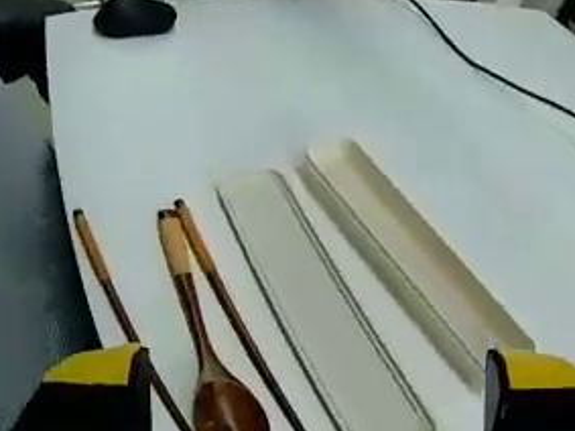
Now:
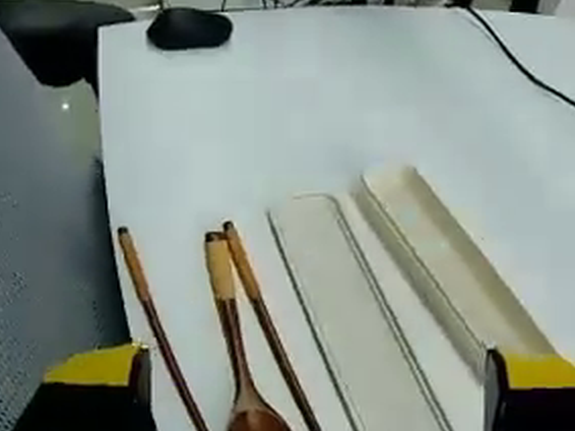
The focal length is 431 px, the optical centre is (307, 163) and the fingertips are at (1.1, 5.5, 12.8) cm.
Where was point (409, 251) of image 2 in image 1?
[357, 223]
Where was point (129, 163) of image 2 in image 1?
[81, 145]
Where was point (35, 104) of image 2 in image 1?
out of view
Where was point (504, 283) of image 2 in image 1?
[452, 251]
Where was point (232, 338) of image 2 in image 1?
[191, 312]
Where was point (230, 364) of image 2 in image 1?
[191, 337]
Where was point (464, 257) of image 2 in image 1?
[410, 227]
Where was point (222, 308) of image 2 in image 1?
[179, 283]
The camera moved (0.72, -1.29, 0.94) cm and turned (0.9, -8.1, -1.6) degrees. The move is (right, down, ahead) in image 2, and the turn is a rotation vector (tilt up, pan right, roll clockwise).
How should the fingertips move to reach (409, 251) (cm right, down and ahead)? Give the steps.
In image 1: (357, 223)
Lens distortion: too large to triangulate
Depth by eye: about 30.9 cm
Right of the camera: about 7.6 cm
Down from the camera: about 6.5 cm
From the fingertips = (right, down, depth) - fingertips = (7.6, 6.5, 30.9) - (1.1, 5.5, 12.8) = (6.5, 1.0, 18.1) cm
Between the fingers? no
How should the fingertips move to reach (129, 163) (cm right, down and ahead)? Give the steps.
In image 1: (81, 145)
Lens distortion: too large to triangulate
Depth by eye: about 33.8 cm
Right of the camera: about -14.9 cm
Down from the camera: about 0.0 cm
From the fingertips = (right, down, depth) - fingertips = (-14.9, 0.0, 33.8) - (1.1, 5.5, 12.8) = (-16.0, -5.5, 21.0) cm
Between the fingers? no
